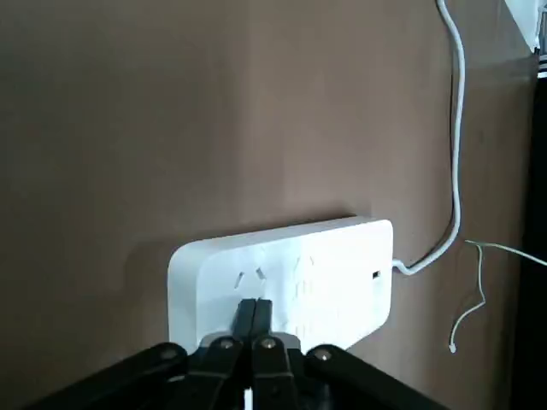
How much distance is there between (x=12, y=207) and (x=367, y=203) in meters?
0.251

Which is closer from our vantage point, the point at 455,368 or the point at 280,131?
the point at 280,131

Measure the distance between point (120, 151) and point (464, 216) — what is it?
1.725 ft

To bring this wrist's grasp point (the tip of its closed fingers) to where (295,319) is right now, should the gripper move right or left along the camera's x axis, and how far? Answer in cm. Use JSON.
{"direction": "right", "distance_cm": 2.0}

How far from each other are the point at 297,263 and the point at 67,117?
0.128 m

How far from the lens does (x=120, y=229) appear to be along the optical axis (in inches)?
5.62

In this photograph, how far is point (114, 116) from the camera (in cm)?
13.8

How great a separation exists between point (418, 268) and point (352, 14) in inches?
10.74

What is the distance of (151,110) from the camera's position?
0.149 meters

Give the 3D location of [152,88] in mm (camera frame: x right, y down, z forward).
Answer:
(-55, -55, 149)

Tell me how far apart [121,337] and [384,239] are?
0.635 ft

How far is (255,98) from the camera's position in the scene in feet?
0.634

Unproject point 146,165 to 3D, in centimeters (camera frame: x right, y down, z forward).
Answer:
(-5.8, -2.0, 14.9)

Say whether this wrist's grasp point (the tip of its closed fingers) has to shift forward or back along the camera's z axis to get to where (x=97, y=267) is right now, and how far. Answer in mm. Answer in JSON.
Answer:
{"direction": "back", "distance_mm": 19}

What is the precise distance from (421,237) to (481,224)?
0.295 metres

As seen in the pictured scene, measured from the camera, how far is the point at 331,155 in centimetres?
25.1

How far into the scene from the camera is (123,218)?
144 mm

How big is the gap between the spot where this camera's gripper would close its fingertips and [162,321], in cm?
4.7

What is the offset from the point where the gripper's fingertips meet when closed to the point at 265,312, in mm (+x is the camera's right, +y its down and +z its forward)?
(4, -9, -20)

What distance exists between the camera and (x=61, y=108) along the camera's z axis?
0.407ft

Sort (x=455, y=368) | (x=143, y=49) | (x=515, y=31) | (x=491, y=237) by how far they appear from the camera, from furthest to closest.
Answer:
1. (x=515, y=31)
2. (x=491, y=237)
3. (x=455, y=368)
4. (x=143, y=49)

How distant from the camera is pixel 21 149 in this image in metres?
0.116

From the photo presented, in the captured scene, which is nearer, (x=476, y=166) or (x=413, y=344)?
(x=413, y=344)

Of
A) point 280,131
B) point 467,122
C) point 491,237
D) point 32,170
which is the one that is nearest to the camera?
point 32,170

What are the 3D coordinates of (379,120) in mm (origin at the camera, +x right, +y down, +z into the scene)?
(94, -82, 300)

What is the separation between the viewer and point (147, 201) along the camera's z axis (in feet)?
0.494

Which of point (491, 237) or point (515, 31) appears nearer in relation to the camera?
point (491, 237)
